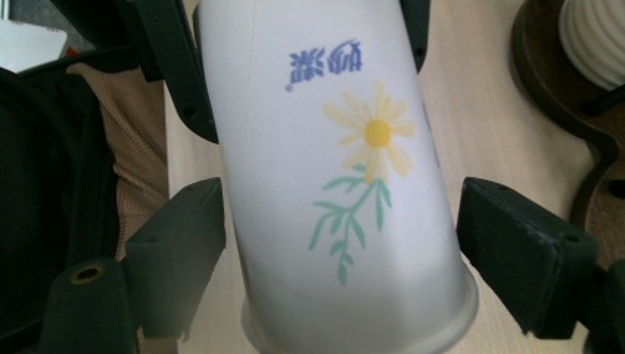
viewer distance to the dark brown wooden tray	6 inches
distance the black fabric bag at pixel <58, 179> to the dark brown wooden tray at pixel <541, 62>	12 inches
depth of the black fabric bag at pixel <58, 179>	9 inches
